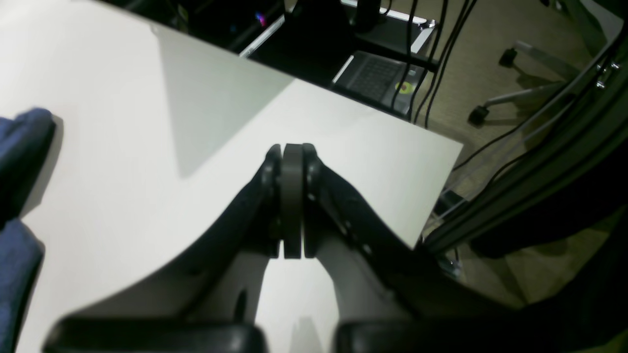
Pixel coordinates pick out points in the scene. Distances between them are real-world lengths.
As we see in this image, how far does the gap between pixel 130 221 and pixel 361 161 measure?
204 mm

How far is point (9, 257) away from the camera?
215mm

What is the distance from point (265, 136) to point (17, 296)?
228mm

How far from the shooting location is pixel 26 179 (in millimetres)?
255

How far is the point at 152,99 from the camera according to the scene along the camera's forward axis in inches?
11.57

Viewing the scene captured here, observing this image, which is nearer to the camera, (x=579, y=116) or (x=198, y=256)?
(x=198, y=256)

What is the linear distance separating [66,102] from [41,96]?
0.041 metres

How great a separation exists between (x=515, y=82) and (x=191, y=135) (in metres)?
1.411

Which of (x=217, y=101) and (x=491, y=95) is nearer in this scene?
(x=217, y=101)

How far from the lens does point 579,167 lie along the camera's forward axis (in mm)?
319

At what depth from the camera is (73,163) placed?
0.853 feet

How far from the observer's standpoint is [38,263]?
8.39 inches

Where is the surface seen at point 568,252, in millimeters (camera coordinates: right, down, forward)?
(821, 244, 854)

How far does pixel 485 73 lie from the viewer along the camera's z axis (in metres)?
1.211

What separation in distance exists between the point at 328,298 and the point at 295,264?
34 millimetres

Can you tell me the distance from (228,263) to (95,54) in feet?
1.388

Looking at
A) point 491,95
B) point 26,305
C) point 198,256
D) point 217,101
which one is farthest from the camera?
point 491,95

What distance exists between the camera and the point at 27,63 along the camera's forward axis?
0.344 meters

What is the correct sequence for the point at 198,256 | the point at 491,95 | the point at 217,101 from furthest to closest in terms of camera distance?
the point at 491,95 > the point at 217,101 > the point at 198,256

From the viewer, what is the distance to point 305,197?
0.092m

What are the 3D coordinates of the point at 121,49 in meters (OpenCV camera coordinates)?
(-0.247, -0.164, 0.343)

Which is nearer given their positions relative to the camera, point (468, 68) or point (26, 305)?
point (26, 305)

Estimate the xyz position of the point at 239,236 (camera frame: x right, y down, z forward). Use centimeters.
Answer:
(-1.8, 1.5, 6.8)
